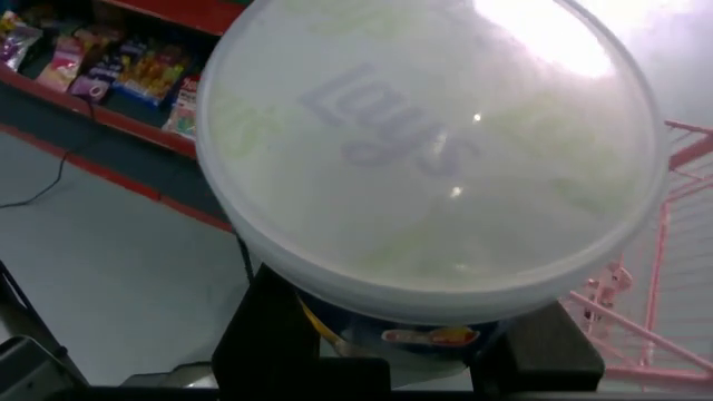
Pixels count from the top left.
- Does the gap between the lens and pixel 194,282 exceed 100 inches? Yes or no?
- no
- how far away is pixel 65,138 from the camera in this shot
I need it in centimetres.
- around 140.4 centimetres
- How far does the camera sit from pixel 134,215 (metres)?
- around 1.325 metres
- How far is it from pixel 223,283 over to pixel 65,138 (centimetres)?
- around 87.8 centimetres
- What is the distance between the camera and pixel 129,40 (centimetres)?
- around 102.9 centimetres
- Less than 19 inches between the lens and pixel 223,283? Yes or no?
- no
